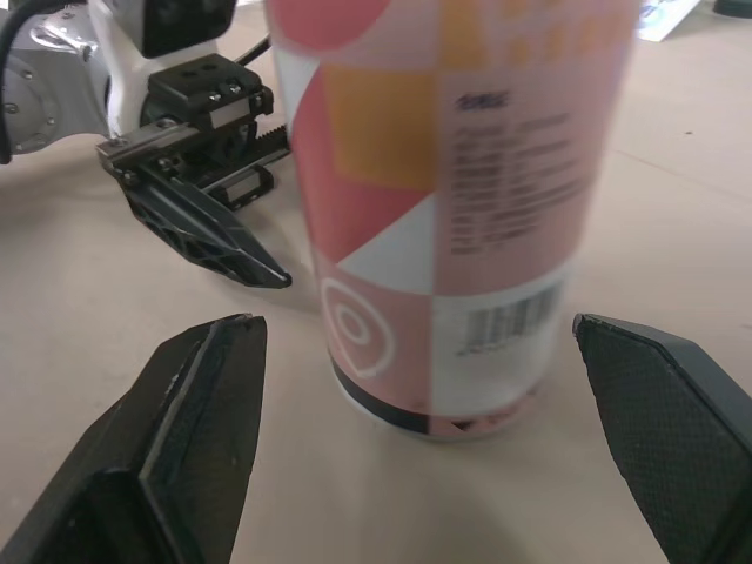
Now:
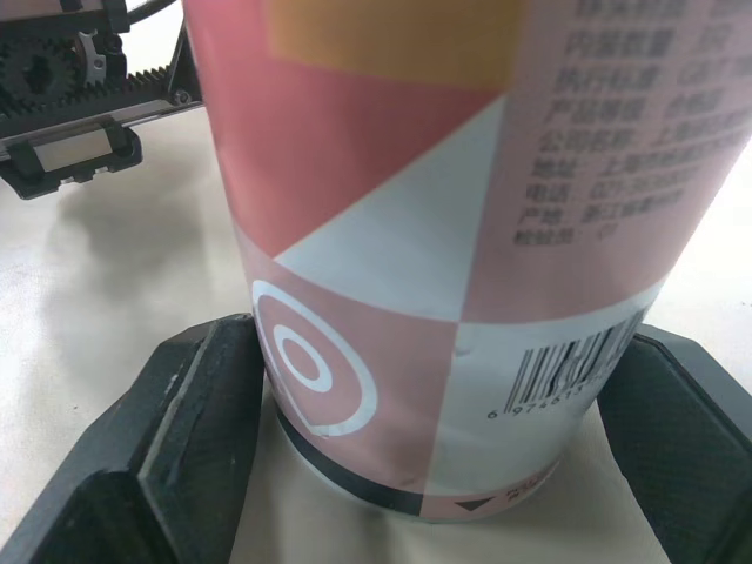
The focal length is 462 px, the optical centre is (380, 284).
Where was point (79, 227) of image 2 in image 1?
[131, 224]
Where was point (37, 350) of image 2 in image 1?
[138, 291]
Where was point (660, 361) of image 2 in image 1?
on the gripper
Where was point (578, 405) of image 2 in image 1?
on the gripper
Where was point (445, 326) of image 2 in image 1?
moved
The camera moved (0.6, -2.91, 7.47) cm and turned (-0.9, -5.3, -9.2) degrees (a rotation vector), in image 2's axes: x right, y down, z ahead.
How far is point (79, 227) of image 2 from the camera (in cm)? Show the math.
Match in image 1: (131, 224)
Lens distortion: small
Corrected for the turn = (131, 224) rotated by (0.9, 5.3, 9.2) degrees = (196, 185)
Shift in x = 196 - 79 = 117 px
Pixels from centre = 196 - 380 = -184 px
Depth = (focal length * move right - pixels from centre * move ahead) / shift = (462 * 0.6 - (-184) * 7.47) / 117 = (277.2 - (-1374.48)) / 117 = 1651.68 / 117 = 14.1 cm
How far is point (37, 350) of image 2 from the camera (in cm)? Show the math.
Match in image 1: (138, 291)
Lens distortion: small
Corrected for the turn = (138, 291) rotated by (0.9, 5.3, 9.2) degrees = (192, 250)
Shift in x = 192 - 37 = 155 px
Pixels from centre = 192 - 380 = -188 px
Depth = (focal length * move right - pixels from centre * move ahead) / shift = (462 * 0.6 - (-188) * 7.47) / 155 = (277.2 - (-1404.36)) / 155 = 1681.56 / 155 = 10.8 cm
